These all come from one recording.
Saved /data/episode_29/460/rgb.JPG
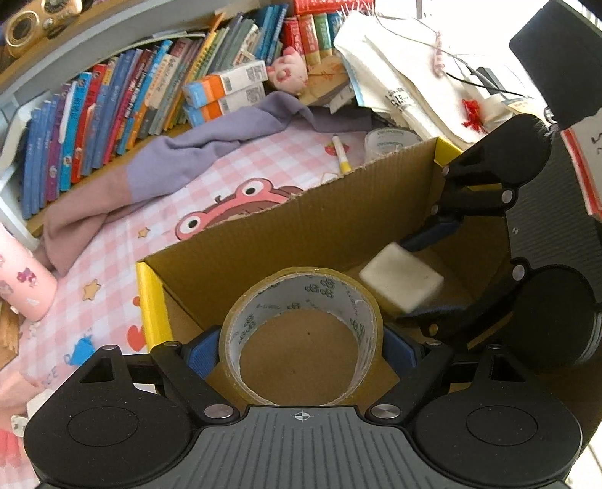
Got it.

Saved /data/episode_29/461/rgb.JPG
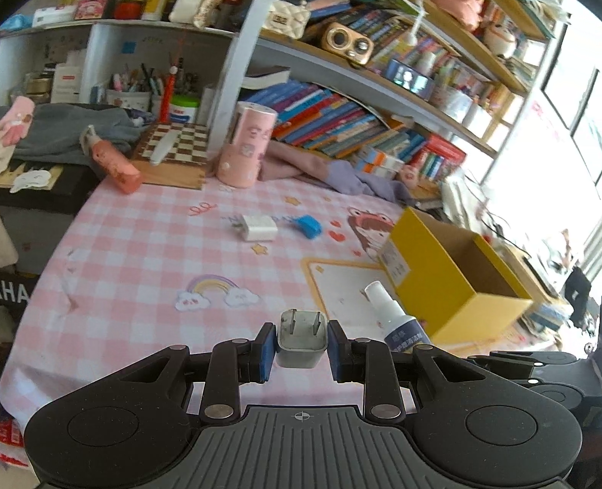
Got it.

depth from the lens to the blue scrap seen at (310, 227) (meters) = 0.483
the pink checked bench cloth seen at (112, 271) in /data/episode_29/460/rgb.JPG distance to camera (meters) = 0.311
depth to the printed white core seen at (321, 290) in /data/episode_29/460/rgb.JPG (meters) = 0.156
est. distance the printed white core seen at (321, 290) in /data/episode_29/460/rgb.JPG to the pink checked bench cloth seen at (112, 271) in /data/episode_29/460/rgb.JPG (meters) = 0.300
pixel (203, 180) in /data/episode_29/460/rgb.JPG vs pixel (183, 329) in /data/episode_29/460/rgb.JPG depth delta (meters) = 0.232
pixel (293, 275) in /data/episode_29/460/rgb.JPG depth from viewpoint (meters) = 0.151
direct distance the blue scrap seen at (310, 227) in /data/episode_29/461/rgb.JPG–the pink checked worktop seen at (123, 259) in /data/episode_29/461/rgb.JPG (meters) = 0.299
